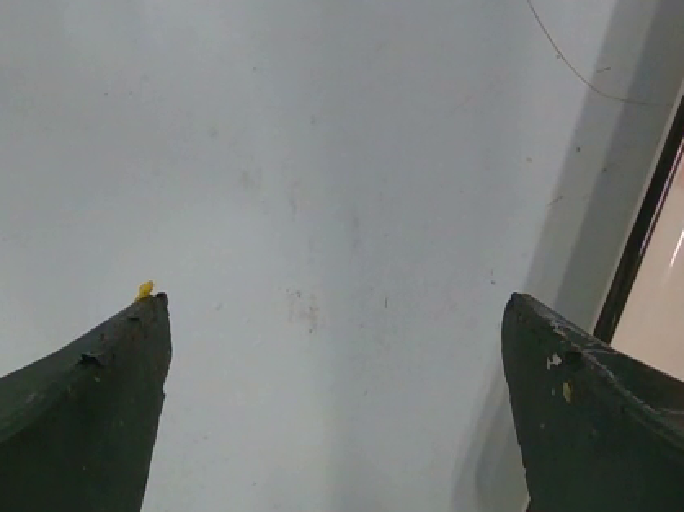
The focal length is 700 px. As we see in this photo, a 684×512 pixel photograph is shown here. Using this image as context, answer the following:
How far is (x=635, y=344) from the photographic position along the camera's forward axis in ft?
0.753

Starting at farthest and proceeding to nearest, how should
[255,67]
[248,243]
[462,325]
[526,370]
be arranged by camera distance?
[462,325] > [248,243] > [255,67] > [526,370]

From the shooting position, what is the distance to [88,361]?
4.15 inches

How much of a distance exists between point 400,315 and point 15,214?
0.378 ft

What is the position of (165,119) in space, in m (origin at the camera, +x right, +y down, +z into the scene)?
(-0.047, -0.036, 0.185)

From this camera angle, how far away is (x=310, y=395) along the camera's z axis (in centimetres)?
22.9

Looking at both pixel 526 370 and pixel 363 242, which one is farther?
pixel 363 242

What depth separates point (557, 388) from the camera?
112 millimetres

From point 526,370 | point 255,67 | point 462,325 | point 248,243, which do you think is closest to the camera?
point 526,370

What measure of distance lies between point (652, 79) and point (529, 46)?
0.123 feet

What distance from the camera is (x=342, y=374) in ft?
0.744

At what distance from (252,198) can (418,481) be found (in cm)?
12.1

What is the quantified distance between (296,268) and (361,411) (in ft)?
0.190

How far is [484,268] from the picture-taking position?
214mm

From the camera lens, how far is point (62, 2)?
0.169 meters

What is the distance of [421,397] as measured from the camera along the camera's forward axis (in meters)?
0.234

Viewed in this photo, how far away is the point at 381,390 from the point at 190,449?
6.6cm

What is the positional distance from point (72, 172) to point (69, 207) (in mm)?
11

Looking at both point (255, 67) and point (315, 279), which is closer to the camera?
point (255, 67)

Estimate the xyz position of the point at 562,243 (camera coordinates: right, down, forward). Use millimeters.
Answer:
(67, -4, 213)

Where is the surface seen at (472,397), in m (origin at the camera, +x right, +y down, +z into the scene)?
(0.043, 0.047, 0.236)

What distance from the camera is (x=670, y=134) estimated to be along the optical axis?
192mm
